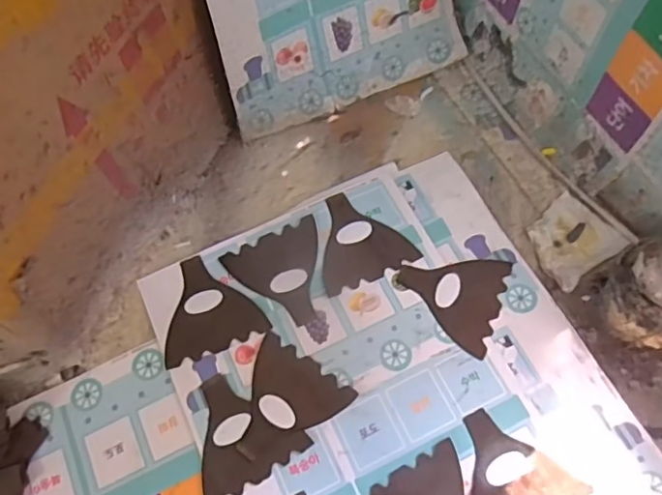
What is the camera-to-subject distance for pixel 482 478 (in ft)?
2.095

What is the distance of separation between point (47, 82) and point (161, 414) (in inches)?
15.58

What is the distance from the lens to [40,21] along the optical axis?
0.491m

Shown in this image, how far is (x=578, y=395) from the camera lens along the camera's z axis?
2.195ft

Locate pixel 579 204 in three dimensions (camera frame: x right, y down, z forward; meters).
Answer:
(0.340, -0.059, 0.770)

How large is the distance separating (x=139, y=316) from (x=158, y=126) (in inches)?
9.68

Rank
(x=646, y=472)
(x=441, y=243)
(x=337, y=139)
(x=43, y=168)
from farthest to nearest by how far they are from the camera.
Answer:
1. (x=337, y=139)
2. (x=441, y=243)
3. (x=646, y=472)
4. (x=43, y=168)

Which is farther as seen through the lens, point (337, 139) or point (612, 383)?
point (337, 139)

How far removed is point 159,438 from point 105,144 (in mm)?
351

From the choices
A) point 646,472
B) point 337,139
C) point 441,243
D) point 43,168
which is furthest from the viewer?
point 337,139

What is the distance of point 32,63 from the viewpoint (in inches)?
19.68

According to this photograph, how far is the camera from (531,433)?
0.653 metres

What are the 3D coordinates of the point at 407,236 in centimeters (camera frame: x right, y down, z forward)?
(10.4, -1.5, 76.1)

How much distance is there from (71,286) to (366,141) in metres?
0.448

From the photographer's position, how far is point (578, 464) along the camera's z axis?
2.085 ft

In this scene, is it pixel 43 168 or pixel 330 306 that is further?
pixel 330 306

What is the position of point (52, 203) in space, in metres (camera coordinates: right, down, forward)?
(-0.293, -0.046, 0.592)

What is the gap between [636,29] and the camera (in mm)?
610

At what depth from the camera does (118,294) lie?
28.70 inches

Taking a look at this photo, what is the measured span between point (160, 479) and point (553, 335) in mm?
508

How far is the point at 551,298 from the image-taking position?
0.720 meters

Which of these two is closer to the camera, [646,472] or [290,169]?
[646,472]

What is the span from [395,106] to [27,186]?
526 mm
